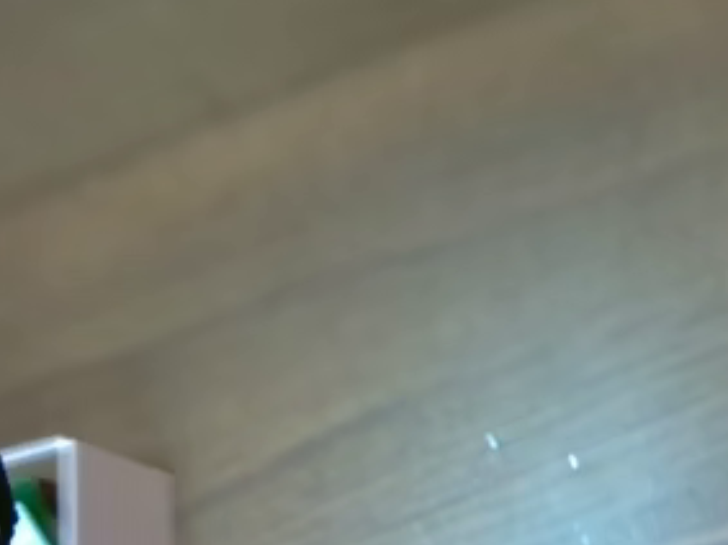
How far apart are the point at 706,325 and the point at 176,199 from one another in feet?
1.242

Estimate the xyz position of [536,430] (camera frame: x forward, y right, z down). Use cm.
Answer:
(47.6, 9.7, 8.8)

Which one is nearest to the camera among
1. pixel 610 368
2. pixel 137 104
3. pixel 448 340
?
pixel 610 368

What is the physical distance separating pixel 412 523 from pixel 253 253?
21.4 centimetres

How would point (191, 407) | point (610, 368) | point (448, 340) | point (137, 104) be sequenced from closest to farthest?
point (610, 368) < point (448, 340) < point (191, 407) < point (137, 104)

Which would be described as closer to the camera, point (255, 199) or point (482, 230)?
point (482, 230)

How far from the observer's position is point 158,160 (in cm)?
64.8

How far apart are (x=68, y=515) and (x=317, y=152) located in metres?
0.294

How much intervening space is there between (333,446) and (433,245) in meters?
0.140

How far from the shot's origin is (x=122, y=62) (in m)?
0.561

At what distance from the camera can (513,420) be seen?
48.2 centimetres

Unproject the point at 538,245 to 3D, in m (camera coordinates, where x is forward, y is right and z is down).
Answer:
(0.520, 0.110, -0.017)

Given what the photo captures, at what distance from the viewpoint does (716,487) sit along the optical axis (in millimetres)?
435

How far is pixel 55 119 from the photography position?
595 millimetres

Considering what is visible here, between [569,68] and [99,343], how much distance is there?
38.0 cm

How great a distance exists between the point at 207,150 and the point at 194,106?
0.121 feet

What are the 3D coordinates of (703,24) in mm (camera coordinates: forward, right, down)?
(548, 232, -169)

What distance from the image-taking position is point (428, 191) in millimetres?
561

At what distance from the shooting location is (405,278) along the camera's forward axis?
1.773 feet

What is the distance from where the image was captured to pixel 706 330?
46.8 cm

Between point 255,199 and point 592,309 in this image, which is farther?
point 255,199

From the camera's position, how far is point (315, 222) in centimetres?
58.0

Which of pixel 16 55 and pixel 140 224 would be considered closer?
pixel 16 55
